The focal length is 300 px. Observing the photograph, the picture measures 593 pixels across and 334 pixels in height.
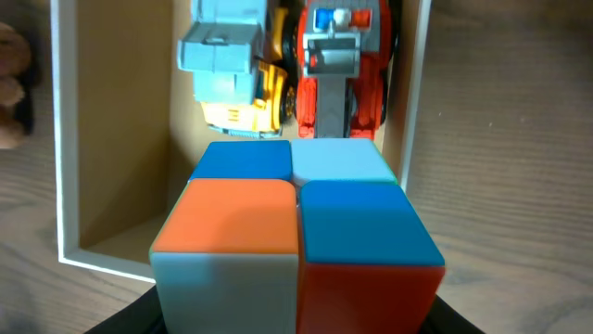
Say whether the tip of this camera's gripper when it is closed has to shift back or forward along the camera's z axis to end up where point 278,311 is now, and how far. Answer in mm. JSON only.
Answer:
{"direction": "back", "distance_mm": 35}

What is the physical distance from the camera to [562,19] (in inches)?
7.71

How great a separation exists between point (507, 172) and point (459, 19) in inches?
4.46

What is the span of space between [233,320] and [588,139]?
0.845 feet

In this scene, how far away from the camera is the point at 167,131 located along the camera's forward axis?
0.26 meters

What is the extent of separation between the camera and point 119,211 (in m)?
0.21

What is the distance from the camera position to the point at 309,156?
8.4 cm

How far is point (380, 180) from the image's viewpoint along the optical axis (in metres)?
0.08

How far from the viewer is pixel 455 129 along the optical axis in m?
0.22

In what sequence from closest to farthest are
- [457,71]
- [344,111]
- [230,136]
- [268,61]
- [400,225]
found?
1. [400,225]
2. [344,111]
3. [268,61]
4. [457,71]
5. [230,136]

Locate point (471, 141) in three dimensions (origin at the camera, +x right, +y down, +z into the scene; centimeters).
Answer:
(12.8, -1.7, 21.6)

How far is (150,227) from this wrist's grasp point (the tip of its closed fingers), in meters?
0.18

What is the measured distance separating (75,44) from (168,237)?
0.16 m

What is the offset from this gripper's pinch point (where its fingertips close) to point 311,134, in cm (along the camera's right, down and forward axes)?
(1.1, -5.3, 8.5)

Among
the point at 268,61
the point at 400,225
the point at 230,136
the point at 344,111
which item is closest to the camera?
the point at 400,225

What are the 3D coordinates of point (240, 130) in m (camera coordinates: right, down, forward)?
(-0.037, -0.024, 0.207)

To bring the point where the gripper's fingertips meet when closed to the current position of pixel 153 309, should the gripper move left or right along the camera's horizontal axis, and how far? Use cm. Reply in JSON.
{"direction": "left", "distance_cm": 2.9}

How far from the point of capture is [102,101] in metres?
0.18

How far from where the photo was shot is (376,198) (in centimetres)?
6.9

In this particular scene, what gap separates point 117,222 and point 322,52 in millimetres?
177

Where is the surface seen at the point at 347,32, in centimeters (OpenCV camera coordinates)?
(2.8, -6.9, 15.5)

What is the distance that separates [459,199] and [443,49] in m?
0.11

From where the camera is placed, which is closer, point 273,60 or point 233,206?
point 233,206

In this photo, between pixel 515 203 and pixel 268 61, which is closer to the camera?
pixel 268 61

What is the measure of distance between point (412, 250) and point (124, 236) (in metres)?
0.21

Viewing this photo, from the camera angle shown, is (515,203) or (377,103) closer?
(377,103)

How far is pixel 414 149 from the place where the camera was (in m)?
0.22
